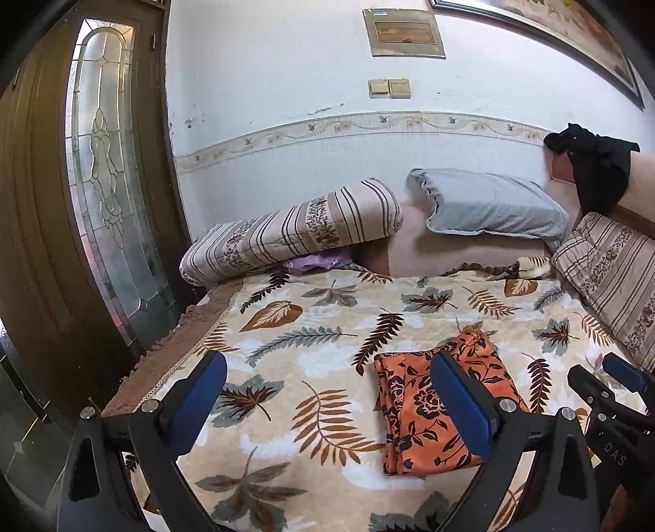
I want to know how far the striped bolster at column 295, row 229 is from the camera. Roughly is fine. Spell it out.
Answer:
sixty-nine centimetres
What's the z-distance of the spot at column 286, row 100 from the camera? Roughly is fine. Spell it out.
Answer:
eighty-nine centimetres
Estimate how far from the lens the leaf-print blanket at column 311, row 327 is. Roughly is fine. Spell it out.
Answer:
sixty-one centimetres
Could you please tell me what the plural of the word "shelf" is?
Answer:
Shelves
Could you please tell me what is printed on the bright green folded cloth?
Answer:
The folded cloth is actually orange, with a dark floral and leafy print.
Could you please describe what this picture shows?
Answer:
Black gripper arms with blue pads reach over a bed with patterned covers, several pillows and a folded cloth, beside a wooden door with decorative glass.
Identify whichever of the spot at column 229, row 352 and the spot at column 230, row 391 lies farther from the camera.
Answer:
the spot at column 229, row 352
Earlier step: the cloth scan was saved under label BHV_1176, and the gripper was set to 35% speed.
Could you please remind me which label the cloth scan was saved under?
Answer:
BHV_1176
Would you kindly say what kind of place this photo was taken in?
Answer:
A bedroom
